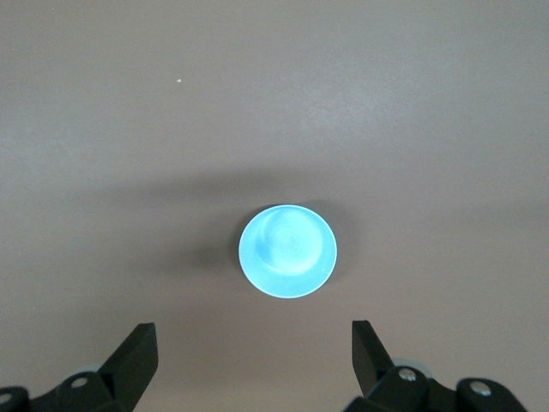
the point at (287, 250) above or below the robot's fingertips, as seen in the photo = above
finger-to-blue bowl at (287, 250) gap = 0.288 metres
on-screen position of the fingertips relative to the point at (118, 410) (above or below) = above
